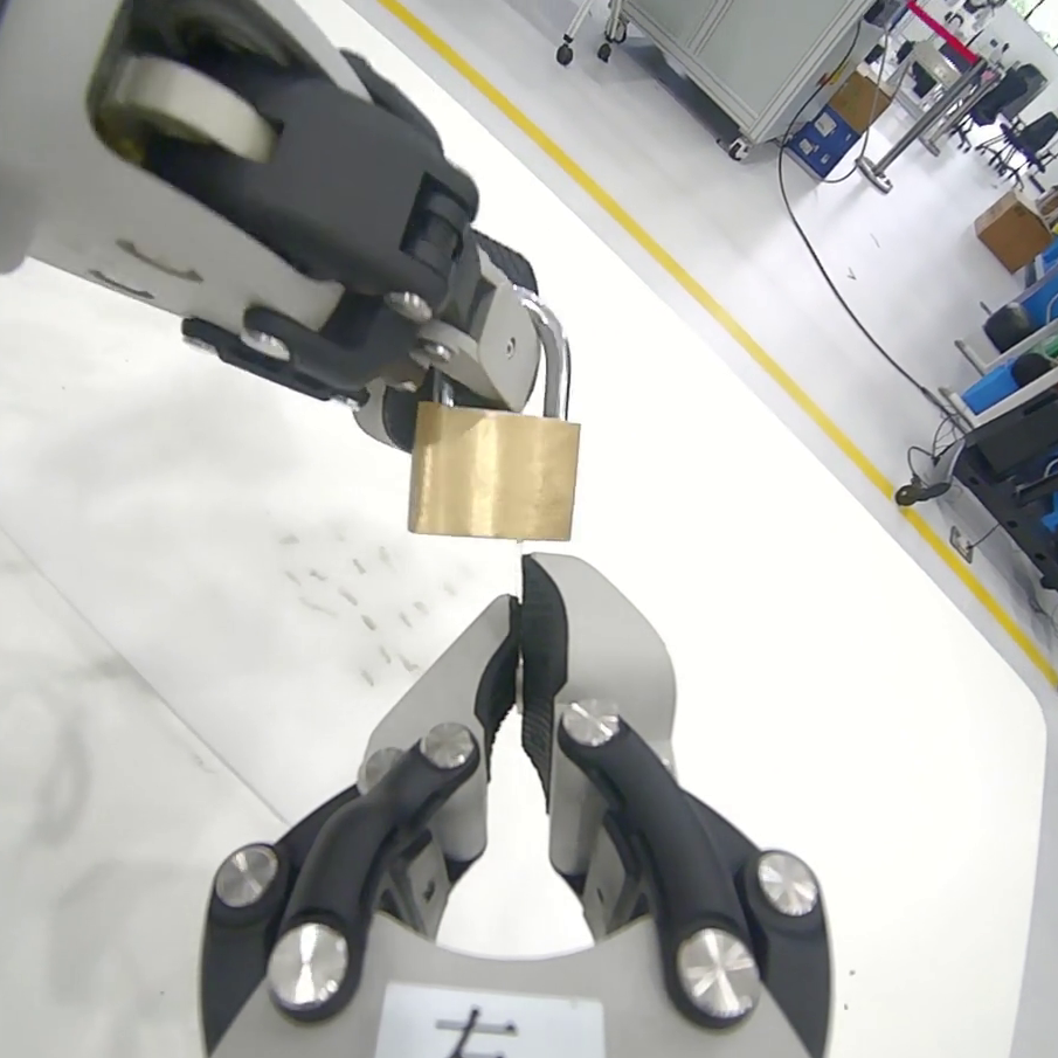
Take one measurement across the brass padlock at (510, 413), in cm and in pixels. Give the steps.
Physical size: about 3.7 cm
Opposite edges: (418, 408), (564, 417)
Apparent size = sqrt((564 - 418)^2 + (417 - 408)^2) = 146 px
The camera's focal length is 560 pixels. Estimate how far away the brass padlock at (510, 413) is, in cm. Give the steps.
Depth = focal length * physical size / apparent size = 560 * 3.7 / 146 = 14.2 cm
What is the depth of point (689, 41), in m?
2.419
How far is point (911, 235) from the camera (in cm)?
313.3
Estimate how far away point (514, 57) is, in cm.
205.9
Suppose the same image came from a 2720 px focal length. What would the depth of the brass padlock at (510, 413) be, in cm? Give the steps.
Depth = focal length * physical size / apparent size = 2720 * 3.7 / 146 = 68.9 cm
